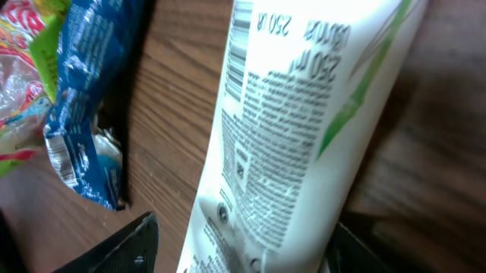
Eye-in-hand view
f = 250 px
Along the horizontal axis of the image, is the white tube at (316, 50) left or right of the packet at (100, 26)?
A) right
B) left
A
Judging by depth from the camera, is the packet at (100, 26) farther or closer than the white tube at (316, 50)?
A) farther
B) closer
A
If the goal is to close the gap to the packet at (100, 26), should the gripper travel up or down in the image?
A) up
B) down
A
